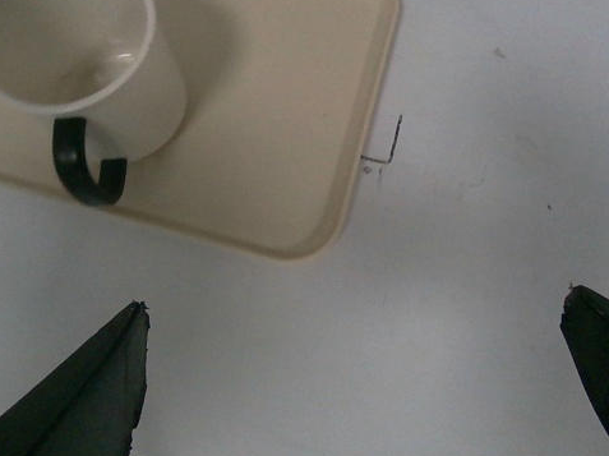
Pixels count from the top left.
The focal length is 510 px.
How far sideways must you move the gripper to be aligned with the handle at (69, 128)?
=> 12.1 centimetres to the left
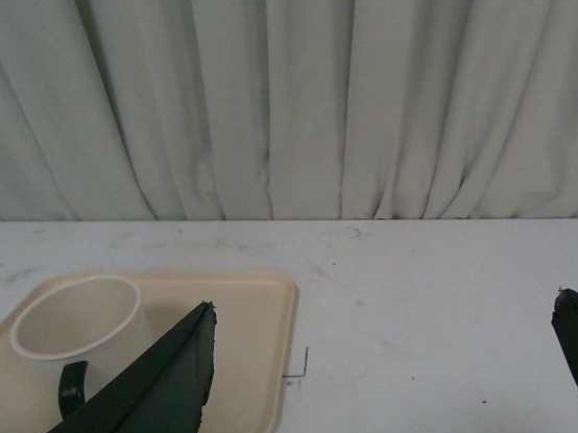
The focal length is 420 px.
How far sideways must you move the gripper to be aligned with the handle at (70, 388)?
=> 20.0 centimetres to the left
